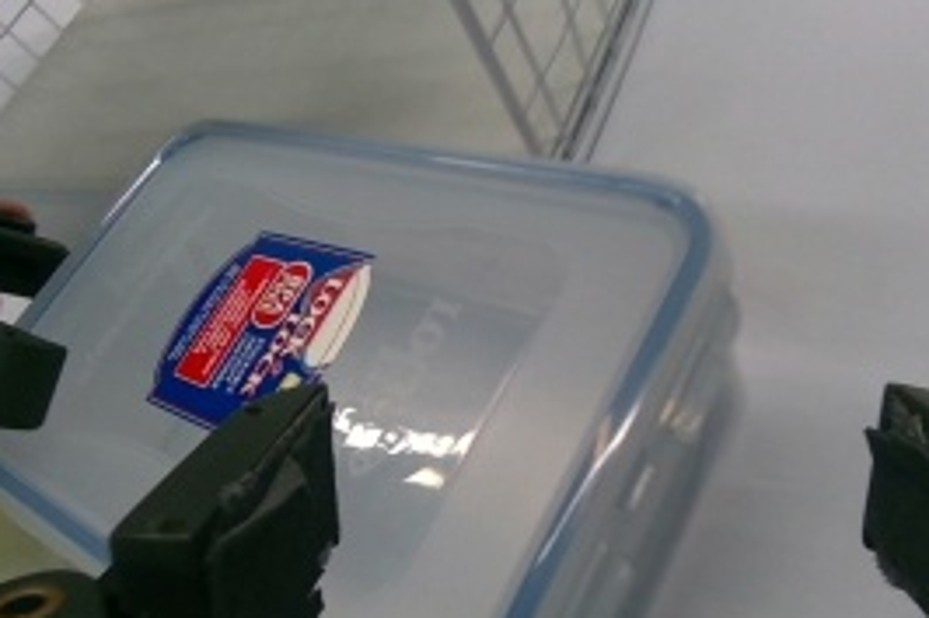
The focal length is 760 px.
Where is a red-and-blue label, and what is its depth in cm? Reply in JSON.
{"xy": [263, 329], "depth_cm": 17.6}
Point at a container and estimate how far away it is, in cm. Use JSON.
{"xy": [515, 309], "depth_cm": 15.4}
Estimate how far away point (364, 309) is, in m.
0.17
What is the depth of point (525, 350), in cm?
14.9
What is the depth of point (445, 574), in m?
0.13
